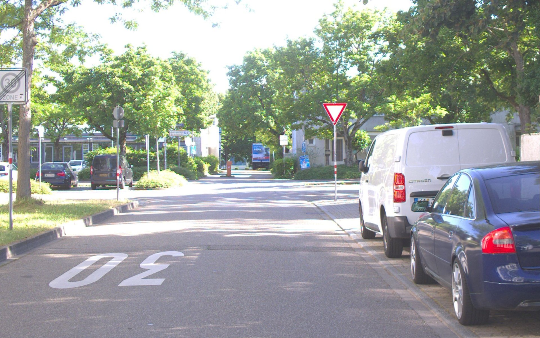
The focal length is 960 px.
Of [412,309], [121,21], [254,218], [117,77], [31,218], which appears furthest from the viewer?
[117,77]

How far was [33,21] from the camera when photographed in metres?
24.2

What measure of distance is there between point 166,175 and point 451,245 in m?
41.2

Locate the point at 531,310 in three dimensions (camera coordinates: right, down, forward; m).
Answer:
(2.11, 1.15, 7.70)

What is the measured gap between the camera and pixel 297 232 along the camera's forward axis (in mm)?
19081

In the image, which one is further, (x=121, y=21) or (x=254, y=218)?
(x=121, y=21)

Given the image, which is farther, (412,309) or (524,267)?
(412,309)

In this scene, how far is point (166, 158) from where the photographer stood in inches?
2460

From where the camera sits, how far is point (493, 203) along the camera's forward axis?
27.7ft

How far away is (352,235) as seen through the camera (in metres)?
18.9

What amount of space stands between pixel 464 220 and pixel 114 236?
10.5 metres

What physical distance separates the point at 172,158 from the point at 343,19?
1406cm

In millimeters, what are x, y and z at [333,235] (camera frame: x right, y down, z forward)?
(1262, 1337, 18734)

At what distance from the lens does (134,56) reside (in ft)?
183

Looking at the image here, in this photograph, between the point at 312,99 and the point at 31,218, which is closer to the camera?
the point at 31,218

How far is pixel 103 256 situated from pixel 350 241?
4.70 meters

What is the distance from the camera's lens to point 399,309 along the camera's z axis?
31.9 feet

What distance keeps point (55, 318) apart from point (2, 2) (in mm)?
15305

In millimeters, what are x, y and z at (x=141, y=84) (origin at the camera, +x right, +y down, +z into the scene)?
(-7535, -4775, 57162)

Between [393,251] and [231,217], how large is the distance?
9.33m

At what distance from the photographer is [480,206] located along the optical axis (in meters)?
8.77

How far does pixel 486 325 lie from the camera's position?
834 centimetres

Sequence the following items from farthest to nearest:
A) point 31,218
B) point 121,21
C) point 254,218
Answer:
1. point 121,21
2. point 254,218
3. point 31,218
